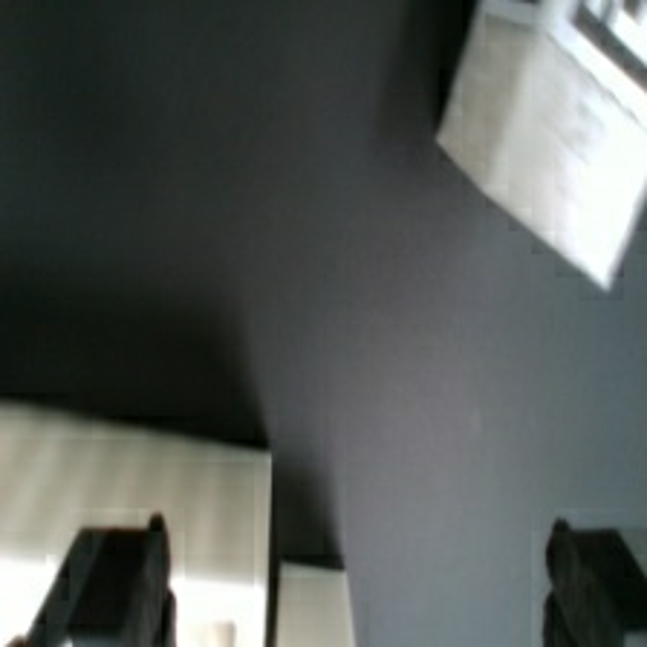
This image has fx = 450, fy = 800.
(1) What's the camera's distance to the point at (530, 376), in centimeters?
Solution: Maybe 13.4 cm.
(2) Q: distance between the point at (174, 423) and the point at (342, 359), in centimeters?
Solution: Straight line: 4.8 cm.
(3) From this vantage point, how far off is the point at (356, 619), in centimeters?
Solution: 14.9 cm from the camera.
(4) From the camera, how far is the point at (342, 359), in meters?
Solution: About 0.127 m.
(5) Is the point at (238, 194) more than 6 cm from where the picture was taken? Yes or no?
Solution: yes
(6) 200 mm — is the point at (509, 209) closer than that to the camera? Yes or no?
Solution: yes
